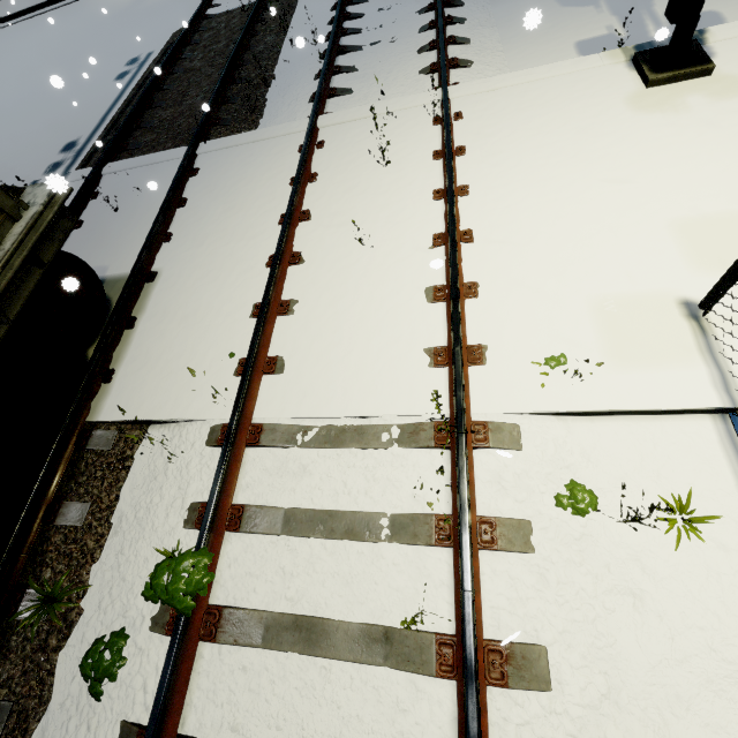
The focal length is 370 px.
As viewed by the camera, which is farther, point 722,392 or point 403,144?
point 403,144

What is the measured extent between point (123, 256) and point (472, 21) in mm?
7402

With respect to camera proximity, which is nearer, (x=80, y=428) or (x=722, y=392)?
(x=722, y=392)

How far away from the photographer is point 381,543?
290 centimetres

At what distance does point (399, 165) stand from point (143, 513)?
5.15 m

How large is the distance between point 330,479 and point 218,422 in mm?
1383

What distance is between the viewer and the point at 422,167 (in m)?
4.90

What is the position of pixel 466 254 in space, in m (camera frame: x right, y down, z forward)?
(1.06, -1.25, 4.02)

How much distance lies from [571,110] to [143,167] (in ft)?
23.2

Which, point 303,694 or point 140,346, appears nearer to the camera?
point 303,694

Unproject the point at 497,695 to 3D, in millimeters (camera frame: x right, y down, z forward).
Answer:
(807, 2052, 2316)

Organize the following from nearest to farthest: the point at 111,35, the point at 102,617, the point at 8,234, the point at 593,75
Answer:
the point at 102,617
the point at 8,234
the point at 593,75
the point at 111,35

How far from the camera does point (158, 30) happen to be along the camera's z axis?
11.6 m

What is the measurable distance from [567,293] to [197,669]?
14.5 ft

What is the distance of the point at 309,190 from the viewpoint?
17.2 feet

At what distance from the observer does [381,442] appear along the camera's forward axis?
329cm

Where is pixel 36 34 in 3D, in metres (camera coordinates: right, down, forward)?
(-13.90, -13.99, 15.41)

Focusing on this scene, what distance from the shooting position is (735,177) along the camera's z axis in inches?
145

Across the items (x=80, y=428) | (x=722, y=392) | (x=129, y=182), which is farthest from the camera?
(x=129, y=182)

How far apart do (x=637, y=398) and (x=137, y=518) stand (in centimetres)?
458

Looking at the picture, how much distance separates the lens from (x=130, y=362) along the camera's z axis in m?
4.45

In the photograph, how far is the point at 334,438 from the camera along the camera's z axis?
11.2 feet

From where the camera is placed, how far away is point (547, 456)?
2.97 meters
